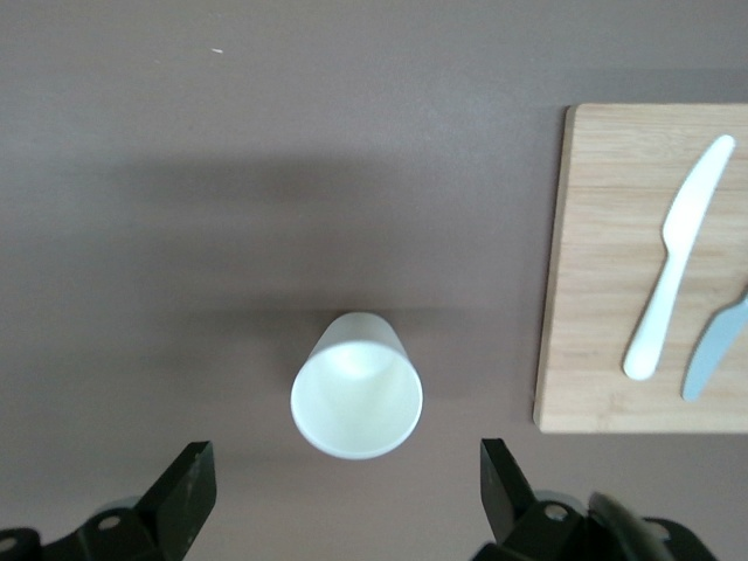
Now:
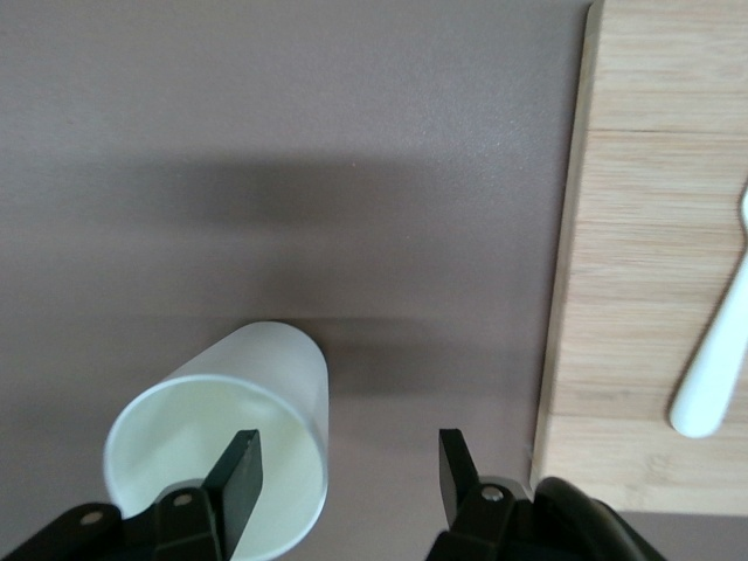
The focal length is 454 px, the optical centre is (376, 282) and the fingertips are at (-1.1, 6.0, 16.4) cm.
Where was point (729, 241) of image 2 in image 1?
[656, 253]
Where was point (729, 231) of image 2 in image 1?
[656, 247]
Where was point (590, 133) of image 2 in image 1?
[569, 189]
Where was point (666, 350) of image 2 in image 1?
[620, 324]
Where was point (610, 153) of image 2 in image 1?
[582, 201]
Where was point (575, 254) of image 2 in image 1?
[561, 263]
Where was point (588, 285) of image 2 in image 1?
[570, 283]
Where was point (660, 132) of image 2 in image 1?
[612, 188]
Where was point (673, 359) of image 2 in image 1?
[624, 329]
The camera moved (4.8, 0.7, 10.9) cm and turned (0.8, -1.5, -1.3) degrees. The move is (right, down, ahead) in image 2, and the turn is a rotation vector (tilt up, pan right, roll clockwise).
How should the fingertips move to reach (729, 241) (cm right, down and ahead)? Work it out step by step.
Match in image 1: (656, 253)
Lens distortion: small
Without the rotation = (656, 253) rotated by (-0.8, 1.5, 1.3) degrees = (673, 266)
Disparity in x = 673 - 729 = -56 px
Pixels from centre = 673 - 376 = 297 px
Depth = (focal length * move right - pixels from centre * move ahead) / disparity = (454 * 4.8 - 297 * 10.9) / (-56) = (2179.2 - 3237.3) / (-56) = -1058.1 / (-56) = 18.9 cm
Right of the camera ~ 14.9 cm
Down from the camera ~ -1.7 cm
Offset = (right, down, depth) - fingertips = (14.9, -1.7, 18.9) - (-1.1, 6.0, 16.4) = (16.0, -7.7, 2.5) cm
If I closed now, would that point be between the fingertips? no
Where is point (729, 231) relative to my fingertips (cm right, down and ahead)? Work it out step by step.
Match in image 1: (656, 247)
Lens distortion: small
Without the rotation = (656, 247) rotated by (-0.8, 1.5, 1.3) degrees = (673, 259)
Disparity in x = 673 - 729 = -56 px
Pixels from centre = 673 - 376 = 297 px
Depth = (focal length * move right - pixels from centre * move ahead) / disparity = (454 * 4.8 - 297 * 10.9) / (-56) = (2179.2 - 3237.3) / (-56) = -1058.1 / (-56) = 18.9 cm
Right of the camera ~ 14.9 cm
Down from the camera ~ -2.1 cm
Offset = (right, down, depth) - fingertips = (14.9, -2.1, 18.9) - (-1.1, 6.0, 16.4) = (16.0, -8.1, 2.5) cm
If I closed now, would that point be between the fingertips? no
